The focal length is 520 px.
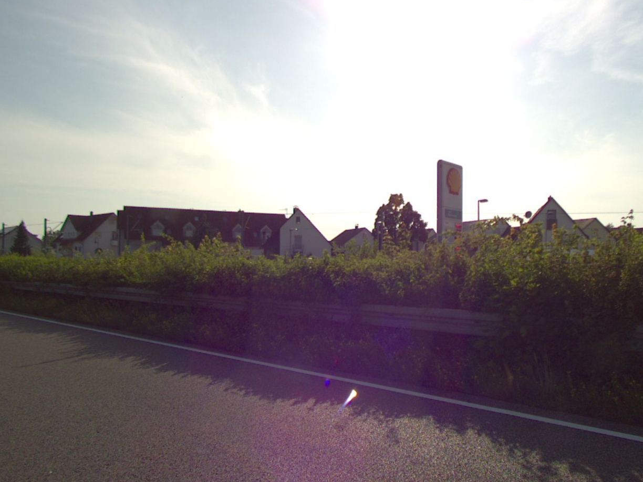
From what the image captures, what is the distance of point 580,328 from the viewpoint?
5.32 metres

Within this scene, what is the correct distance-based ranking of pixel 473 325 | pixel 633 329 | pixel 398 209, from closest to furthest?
pixel 633 329
pixel 473 325
pixel 398 209

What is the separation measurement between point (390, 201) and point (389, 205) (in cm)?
32

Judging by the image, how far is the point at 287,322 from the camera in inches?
331

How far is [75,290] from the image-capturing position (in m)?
15.0

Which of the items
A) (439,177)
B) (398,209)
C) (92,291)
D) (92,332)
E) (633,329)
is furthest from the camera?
(398,209)

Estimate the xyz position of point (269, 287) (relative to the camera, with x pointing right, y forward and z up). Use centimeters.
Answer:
(-85, 881, -75)

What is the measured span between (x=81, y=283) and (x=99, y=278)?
0.84m

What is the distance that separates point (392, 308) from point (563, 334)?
2.35 meters

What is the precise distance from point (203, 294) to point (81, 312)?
460cm

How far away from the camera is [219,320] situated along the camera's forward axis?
935 centimetres

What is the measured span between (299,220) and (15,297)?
193 ft

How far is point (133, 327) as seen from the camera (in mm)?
11299

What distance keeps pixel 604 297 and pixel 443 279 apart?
2.11m

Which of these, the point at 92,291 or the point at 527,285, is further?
the point at 92,291

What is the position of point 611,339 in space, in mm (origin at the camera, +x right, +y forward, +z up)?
(2879, 5008, -954)

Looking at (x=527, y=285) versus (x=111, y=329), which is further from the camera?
(x=111, y=329)

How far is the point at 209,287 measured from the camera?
9953 mm

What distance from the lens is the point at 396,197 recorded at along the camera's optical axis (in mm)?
55642

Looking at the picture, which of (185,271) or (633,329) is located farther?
(185,271)

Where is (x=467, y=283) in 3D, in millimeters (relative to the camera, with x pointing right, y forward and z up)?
(1939, 6814, -551)

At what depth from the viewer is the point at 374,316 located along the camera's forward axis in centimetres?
731

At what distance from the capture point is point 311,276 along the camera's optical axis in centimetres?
832
